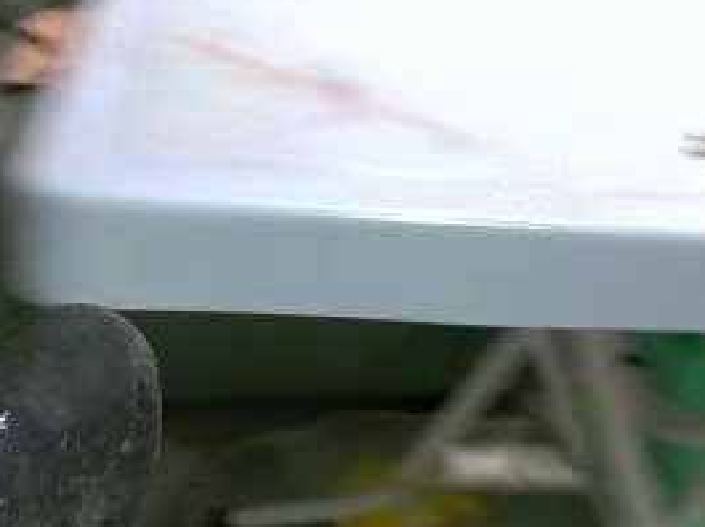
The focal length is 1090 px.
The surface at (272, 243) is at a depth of 0.38 meters.
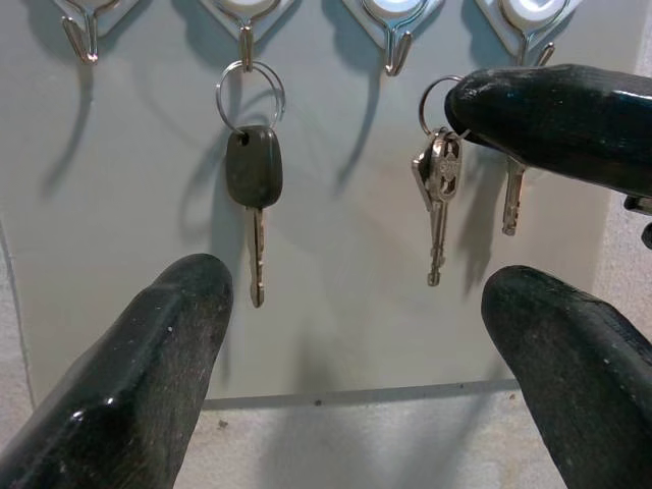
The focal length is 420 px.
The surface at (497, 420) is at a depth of 0.25 meters.
